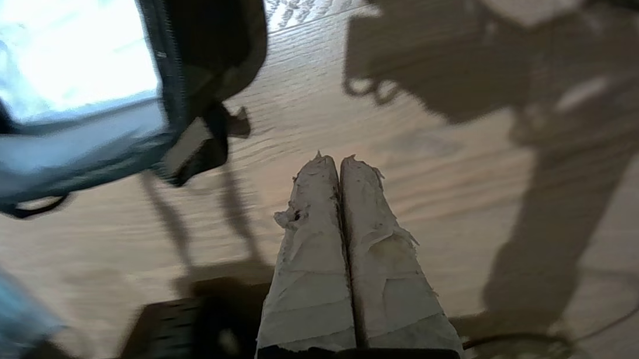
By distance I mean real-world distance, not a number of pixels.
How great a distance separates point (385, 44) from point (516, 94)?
146 millimetres

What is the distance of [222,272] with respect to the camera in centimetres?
53.8

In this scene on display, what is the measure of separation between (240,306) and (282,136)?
0.297m

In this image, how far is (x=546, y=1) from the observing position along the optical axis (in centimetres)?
35.2

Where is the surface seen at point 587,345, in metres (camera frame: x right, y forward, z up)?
(0.413, 0.583, -0.256)

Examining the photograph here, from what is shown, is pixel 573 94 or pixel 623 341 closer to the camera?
pixel 573 94

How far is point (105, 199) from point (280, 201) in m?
0.232

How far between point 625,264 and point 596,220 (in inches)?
3.69

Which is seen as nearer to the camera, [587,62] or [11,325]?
[587,62]

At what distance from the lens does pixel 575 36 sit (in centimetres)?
36.4

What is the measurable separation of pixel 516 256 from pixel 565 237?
0.061m

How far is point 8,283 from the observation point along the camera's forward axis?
1.827 feet

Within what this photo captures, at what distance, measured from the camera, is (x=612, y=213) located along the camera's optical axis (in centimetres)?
45.8

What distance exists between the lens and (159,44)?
22.6 centimetres

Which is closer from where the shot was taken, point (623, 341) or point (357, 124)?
point (357, 124)

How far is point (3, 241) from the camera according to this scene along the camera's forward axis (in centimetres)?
52.4

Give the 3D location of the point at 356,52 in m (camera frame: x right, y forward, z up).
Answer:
(0.036, 0.381, 0.126)

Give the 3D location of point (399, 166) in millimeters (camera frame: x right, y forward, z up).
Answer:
(92, 440, 15)

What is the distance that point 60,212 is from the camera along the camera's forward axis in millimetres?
497

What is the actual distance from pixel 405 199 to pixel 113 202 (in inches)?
14.83

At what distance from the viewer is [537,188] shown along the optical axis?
0.447 m
